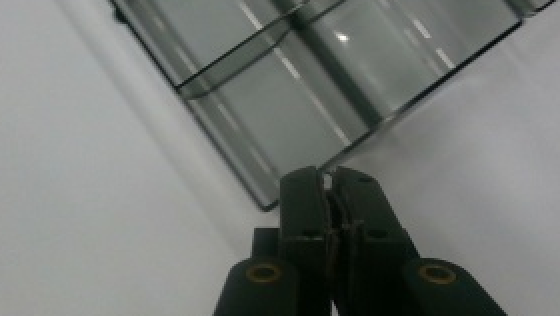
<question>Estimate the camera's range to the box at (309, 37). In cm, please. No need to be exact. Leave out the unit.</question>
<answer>21</answer>
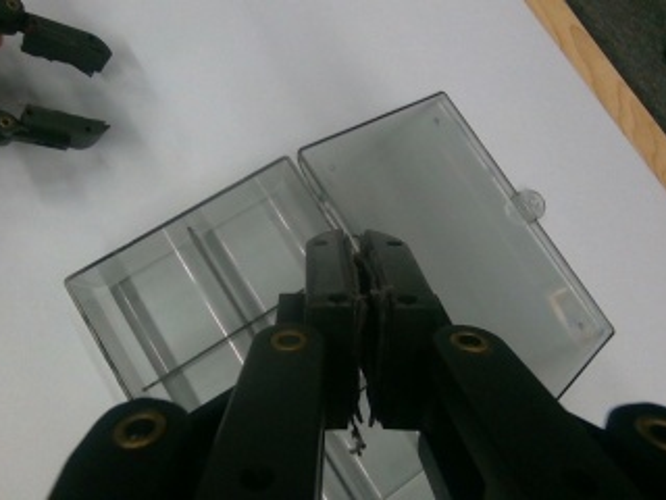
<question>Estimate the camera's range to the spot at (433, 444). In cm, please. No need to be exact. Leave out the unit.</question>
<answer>7</answer>
